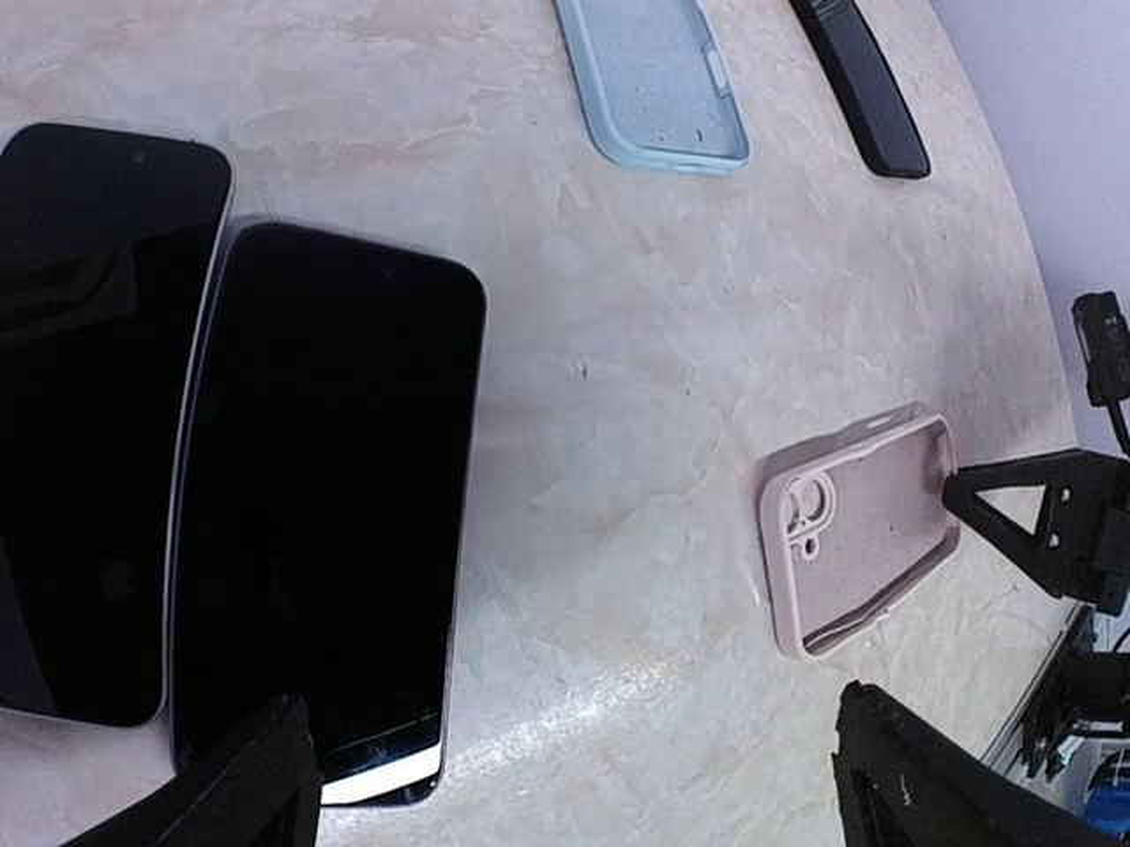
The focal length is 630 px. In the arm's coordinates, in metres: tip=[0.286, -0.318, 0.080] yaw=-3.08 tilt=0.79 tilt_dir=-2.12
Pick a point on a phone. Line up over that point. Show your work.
Phone: pixel (331, 449)
Spot straight below the gripper: (445, 663)
Error right in the picture ≈ -0.029 m
Error up in the picture ≈ 0.054 m
Picture right, in the arm's axes = (cos(yaw), sin(yaw)) = (cos(-3.08), sin(-3.08)) = (-0.998, -0.062)
Picture up, in the arm's axes = (-sin(yaw), cos(yaw)) = (0.062, -0.998)
Move = error right × picture right + error up × picture up = -0.029 × (-0.998, -0.062) + 0.054 × (0.062, -0.998) = (0.032, -0.052) m
Target = tip + move = (0.286, -0.318) + (0.032, -0.052) = (0.318, -0.370) m
Length of the move = √(0.032² + (-0.052)²) = 0.061 m
Already lined up (within 0.02 m)? 0.061 ≥ 0.02, so no
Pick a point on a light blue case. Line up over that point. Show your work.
Light blue case: pixel (661, 106)
Spot straight below the gripper: (445, 663)
Error right in the picture ≈ 0.083 m
Error up in the picture ≈ 0.194 m
Picture right, in the arm's axes = (cos(yaw), sin(yaw)) = (cos(-3.08), sin(-3.08)) = (-0.998, -0.062)
Picture up, in the arm's axes = (-sin(yaw), cos(yaw)) = (0.062, -0.998)
Move = error right × picture right + error up × picture up = 0.083 × (-0.998, -0.062) + 0.194 × (0.062, -0.998) = (-0.071, -0.199) m
Target = tip + move = (0.286, -0.318) + (-0.071, -0.199) = (0.215, -0.517) m
Length of the move = √((-0.071)² + (-0.199)²) = 0.211 m
Already lined up (within 0.02 m)? 0.211 ≥ 0.02, so no
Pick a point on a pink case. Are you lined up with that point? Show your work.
Pink case: pixel (857, 524)
Spot straight below the gripper: (445, 663)
Error right in the picture ≈ 0.185 m
Error up in the picture ≈ 0.031 m
Picture right, in the arm's axes = (cos(yaw), sin(yaw)) = (cos(-3.08), sin(-3.08)) = (-0.998, -0.062)
Picture up, in the arm's axes = (-sin(yaw), cos(yaw)) = (0.062, -0.998)
Move = error right × picture right + error up × picture up = 0.185 × (-0.998, -0.062) + 0.031 × (0.062, -0.998) = (-0.183, -0.042) m
Target = tip + move = (0.286, -0.318) + (-0.183, -0.042) = (0.103, -0.360) m
Length of the move = √((-0.183)² + (-0.042)²) = 0.188 m
Lined up (within 0.02 m)? 0.188 ≥ 0.02, so no
